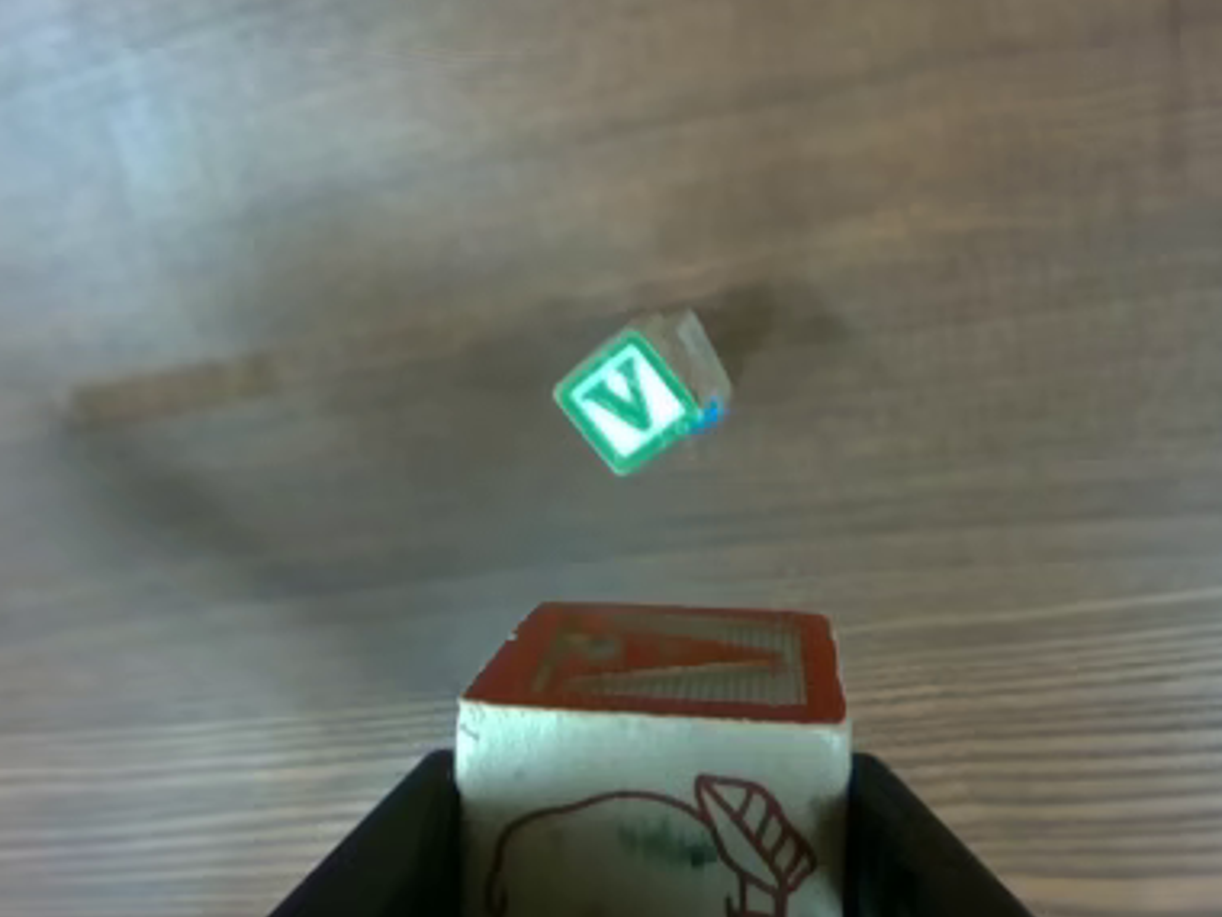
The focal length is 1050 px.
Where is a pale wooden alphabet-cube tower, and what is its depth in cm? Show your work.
Pixel: (654, 728)
Edges: (464, 802), (844, 802)
Span in pixels = 844 - 464 = 380 px
Physical span ≈ 3.1 cm
Distance = focal length × physical span / span in pixels = 1050 × 3.1 / 380 = 8.6 cm
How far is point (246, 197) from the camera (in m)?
0.34
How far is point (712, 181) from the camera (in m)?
0.31
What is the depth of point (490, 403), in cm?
34.5
